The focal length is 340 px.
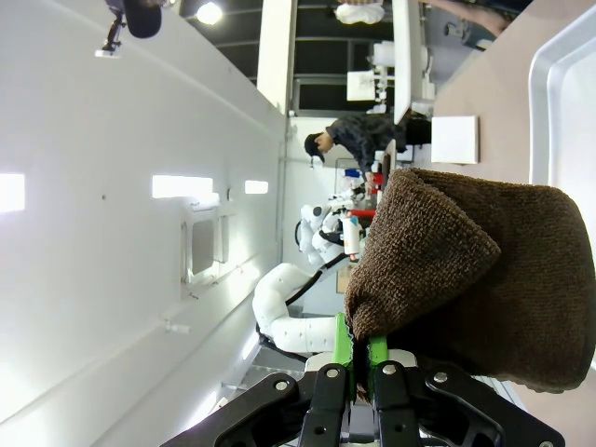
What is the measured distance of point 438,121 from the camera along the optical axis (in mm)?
696

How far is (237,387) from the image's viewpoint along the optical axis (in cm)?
425.1

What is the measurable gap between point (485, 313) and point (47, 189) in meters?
1.89

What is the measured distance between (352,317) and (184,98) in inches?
120.09

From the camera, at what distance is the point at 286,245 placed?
6137 mm

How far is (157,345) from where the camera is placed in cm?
257.2

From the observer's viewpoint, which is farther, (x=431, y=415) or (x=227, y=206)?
(x=227, y=206)

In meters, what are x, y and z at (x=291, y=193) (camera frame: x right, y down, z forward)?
(-0.035, -0.726, 6.067)

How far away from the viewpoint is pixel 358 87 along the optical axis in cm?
484.0

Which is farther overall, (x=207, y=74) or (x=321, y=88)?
(x=321, y=88)

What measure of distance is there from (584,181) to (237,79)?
162.18 inches

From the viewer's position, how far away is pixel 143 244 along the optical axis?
2.36 m

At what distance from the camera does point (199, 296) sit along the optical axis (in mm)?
3324

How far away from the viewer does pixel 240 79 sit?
154.06 inches

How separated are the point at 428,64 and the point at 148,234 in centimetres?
367.6

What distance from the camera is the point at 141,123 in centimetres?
219.3

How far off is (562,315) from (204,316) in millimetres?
3613

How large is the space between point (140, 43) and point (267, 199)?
11.259ft

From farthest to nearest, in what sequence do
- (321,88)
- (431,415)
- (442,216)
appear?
(321,88) > (442,216) > (431,415)

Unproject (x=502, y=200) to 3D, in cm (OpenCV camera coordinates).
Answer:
(8.2, -1.3, 11.6)

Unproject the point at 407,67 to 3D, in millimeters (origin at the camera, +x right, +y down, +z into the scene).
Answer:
(647, -940, 1695)

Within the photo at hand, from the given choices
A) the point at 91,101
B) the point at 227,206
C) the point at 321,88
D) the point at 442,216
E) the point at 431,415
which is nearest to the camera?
the point at 431,415

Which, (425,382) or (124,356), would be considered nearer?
(425,382)
